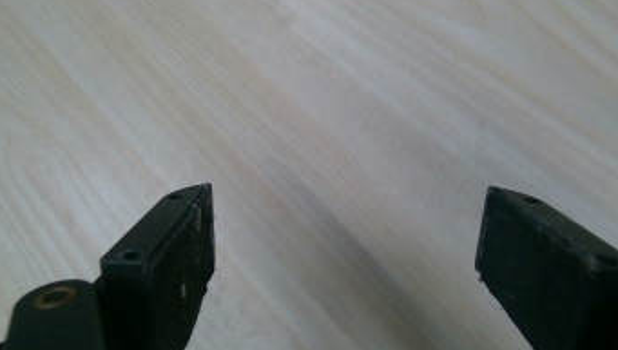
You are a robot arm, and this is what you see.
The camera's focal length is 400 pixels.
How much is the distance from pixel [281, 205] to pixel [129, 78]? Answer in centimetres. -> 8.5
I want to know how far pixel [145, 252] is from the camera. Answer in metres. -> 0.067
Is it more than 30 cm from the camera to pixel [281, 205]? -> no
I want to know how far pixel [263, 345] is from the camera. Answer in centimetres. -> 13.4
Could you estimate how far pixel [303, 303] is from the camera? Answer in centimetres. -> 13.6
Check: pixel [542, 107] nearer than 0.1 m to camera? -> no
